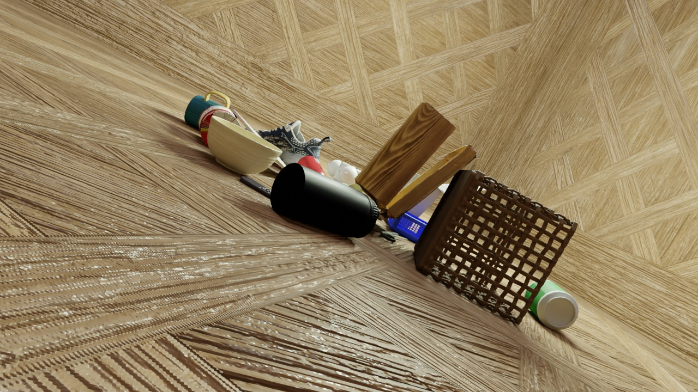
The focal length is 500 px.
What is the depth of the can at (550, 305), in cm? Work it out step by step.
Edges: (536, 295), (576, 319)
Real size parallel to the image plane ~ 10.8 cm
Size in pixels = sqrt((576 - 536)**2 + (319 - 295)**2) = 47 px
Distance from the camera = focal length * real size / size in pixels = 500 * 10.8 / 47 = 114.9 cm
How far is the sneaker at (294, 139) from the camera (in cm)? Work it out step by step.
Edges: (258, 130), (317, 162)
Real size parallel to the image plane ~ 18.5 cm
Size in pixels = sqrt((317 - 258)**2 + (162 - 130)**2) = 67 px
Distance from the camera = focal length * real size / size in pixels = 500 * 18.5 / 67 = 138.1 cm
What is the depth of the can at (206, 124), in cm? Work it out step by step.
Edges: (201, 137), (235, 115)
Real size parallel to the image plane ~ 9.1 cm
Size in pixels = sqrt((235 - 201)**2 + (137 - 115)**2) = 40 px
Distance from the camera = focal length * real size / size in pixels = 500 * 9.1 / 40 = 113.8 cm
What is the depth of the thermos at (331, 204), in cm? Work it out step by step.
Edges: (273, 182), (373, 227)
Real size parallel to the image plane ~ 18.8 cm
Size in pixels = sqrt((373 - 273)**2 + (227 - 182)**2) = 110 px
Distance from the camera = focal length * real size / size in pixels = 500 * 18.8 / 110 = 85.5 cm
